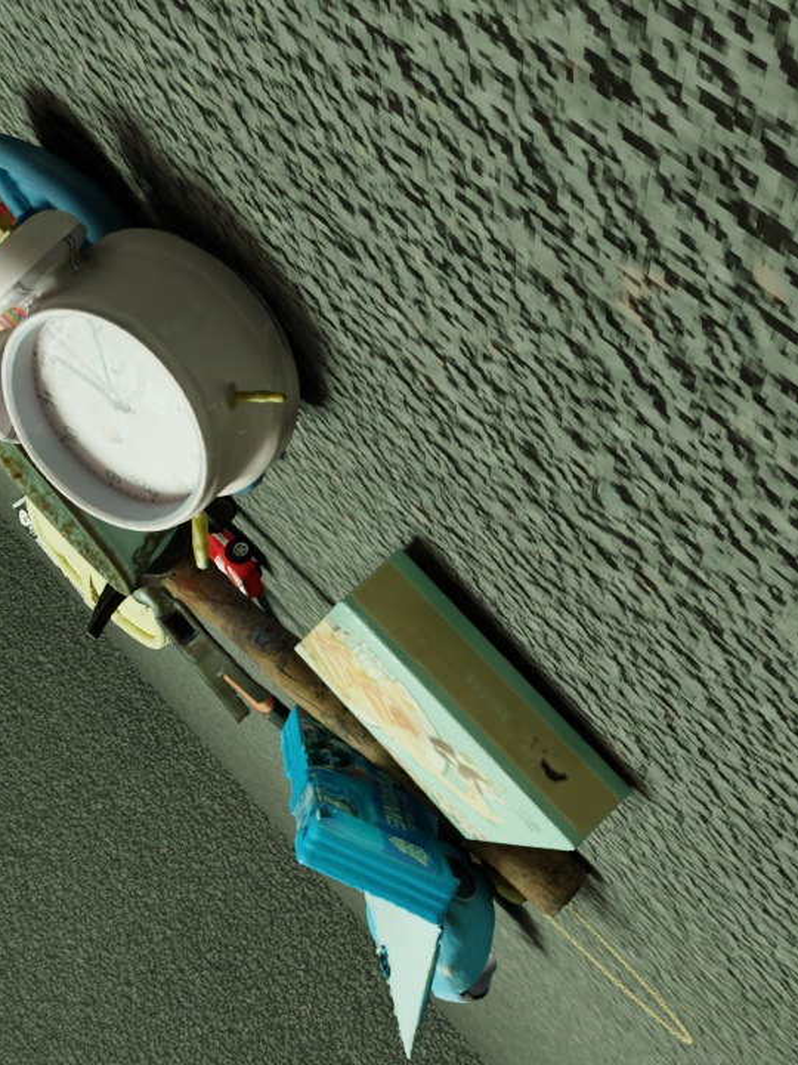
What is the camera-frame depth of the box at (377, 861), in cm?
86.5
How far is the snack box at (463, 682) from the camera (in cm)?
66.0
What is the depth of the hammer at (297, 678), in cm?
79.8
